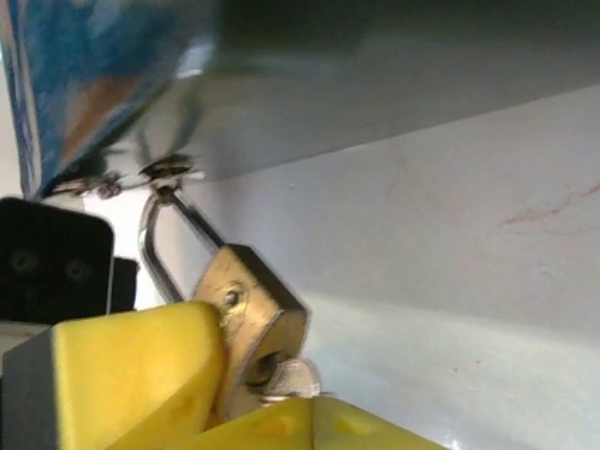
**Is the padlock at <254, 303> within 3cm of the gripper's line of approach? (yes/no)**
yes

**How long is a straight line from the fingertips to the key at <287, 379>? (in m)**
0.015m

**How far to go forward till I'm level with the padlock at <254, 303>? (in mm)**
19mm

